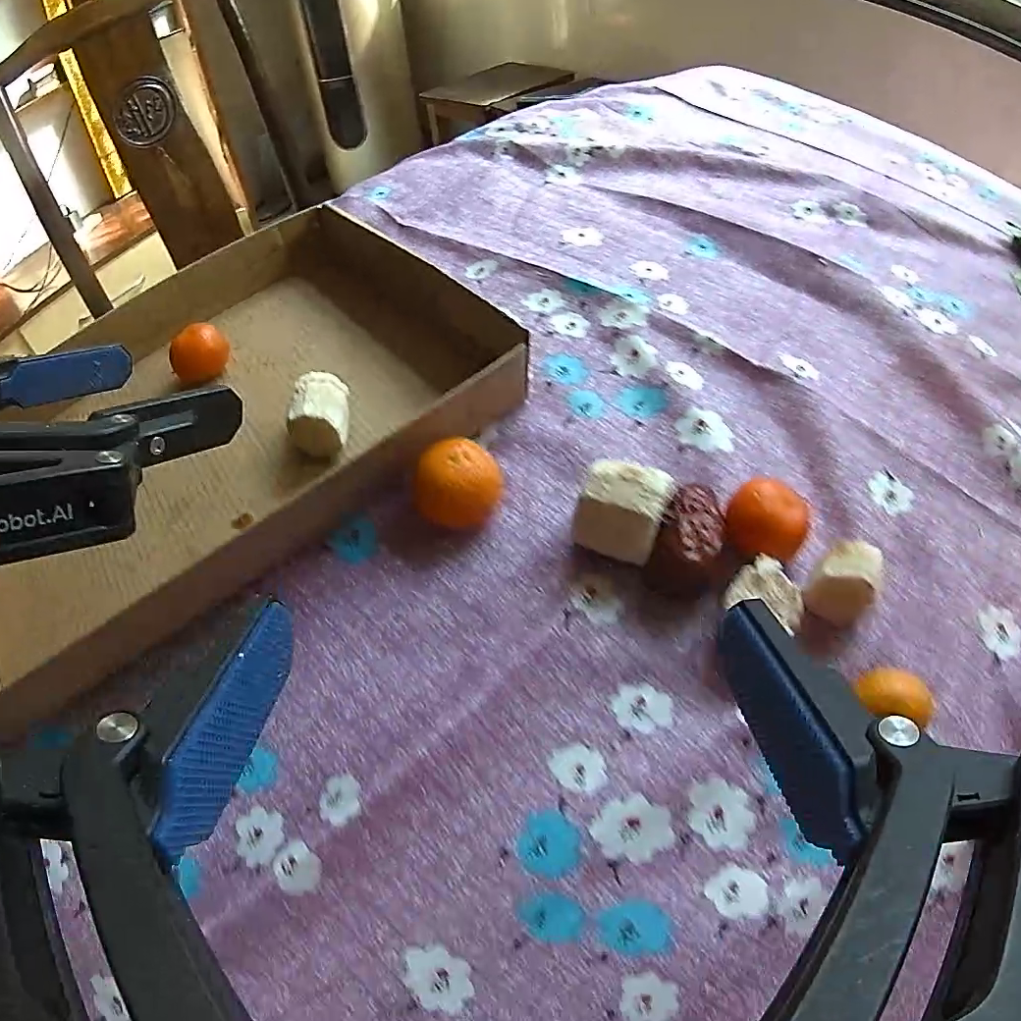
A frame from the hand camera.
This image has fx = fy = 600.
* **the pale sugarcane chunk seen at x=624, y=497 real width (inches):** 1
* **distance the pale sugarcane chunk seen at x=624, y=497 to the purple cloth seen at x=505, y=807 (inches):** 4
* **farther item, the purple cloth seen at x=505, y=807 vs the pale sugarcane chunk seen at x=624, y=497:** pale sugarcane chunk
